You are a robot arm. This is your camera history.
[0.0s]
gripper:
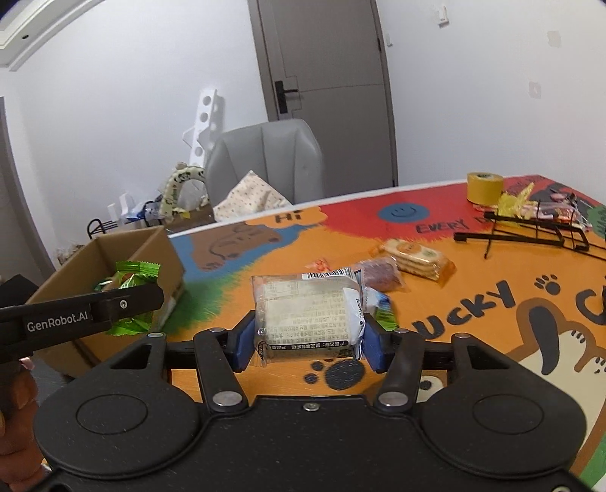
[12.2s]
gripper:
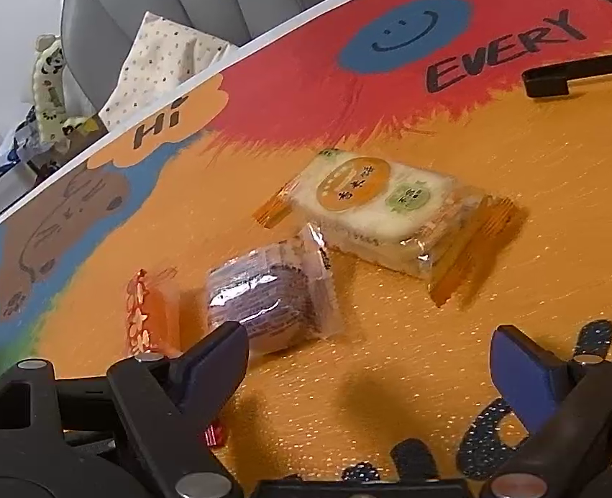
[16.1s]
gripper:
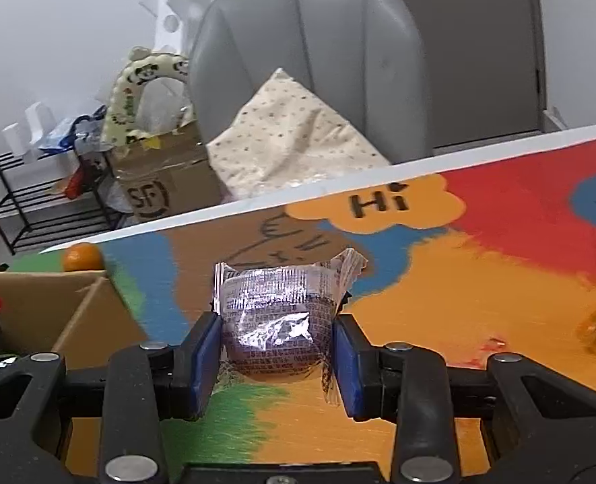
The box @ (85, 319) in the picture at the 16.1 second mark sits 25 cm from the camera.
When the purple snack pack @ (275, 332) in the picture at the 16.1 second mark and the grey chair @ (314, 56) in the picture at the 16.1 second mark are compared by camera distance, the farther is the grey chair.
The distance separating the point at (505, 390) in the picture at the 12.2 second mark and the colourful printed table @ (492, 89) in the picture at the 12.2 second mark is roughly 18 cm.
